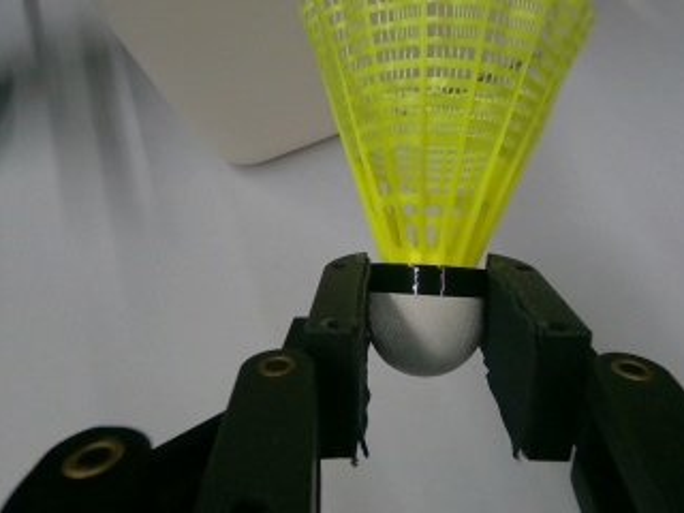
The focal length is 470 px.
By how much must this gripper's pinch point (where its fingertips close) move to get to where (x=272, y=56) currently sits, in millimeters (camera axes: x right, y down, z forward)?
(-50, -99, 105)

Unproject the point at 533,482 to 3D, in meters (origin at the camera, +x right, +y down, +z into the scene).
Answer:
(0.083, 0.098, 0.195)

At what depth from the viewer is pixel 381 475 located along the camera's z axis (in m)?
0.21

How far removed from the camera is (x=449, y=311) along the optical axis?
0.08 m

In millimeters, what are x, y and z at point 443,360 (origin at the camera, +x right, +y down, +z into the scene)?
(19, 19, 84)

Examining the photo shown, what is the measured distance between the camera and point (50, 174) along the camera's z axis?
32.1cm

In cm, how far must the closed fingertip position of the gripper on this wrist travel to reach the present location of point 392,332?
3.0

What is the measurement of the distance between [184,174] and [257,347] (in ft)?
0.42

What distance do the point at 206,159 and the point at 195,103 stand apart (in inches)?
2.94

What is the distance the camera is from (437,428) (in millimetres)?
211

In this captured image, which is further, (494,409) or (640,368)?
(494,409)

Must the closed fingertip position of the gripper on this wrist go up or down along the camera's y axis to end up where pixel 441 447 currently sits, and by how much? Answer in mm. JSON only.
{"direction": "down", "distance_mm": 80}

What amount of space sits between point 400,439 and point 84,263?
20.9 centimetres

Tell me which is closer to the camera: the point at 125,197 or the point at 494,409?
the point at 494,409

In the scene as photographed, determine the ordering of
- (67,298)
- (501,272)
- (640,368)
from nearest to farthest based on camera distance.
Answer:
(640,368), (501,272), (67,298)

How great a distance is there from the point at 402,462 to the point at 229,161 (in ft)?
0.63

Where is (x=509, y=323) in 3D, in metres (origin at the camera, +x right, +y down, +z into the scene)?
(0.029, 0.012, 0.078)

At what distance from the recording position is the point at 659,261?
0.736 feet

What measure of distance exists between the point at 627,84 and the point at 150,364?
32.2 cm

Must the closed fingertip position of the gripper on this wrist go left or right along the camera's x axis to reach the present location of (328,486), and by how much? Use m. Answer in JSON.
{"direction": "left", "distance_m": 0.024}

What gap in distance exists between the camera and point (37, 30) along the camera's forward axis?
1.273 feet

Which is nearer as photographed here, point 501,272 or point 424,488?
point 501,272

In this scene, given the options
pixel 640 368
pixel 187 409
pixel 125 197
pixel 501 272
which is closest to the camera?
pixel 640 368

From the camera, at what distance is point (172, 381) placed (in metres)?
0.24

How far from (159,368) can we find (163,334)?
1.8 cm

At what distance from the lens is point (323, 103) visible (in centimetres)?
25.4

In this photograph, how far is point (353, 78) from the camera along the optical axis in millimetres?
75
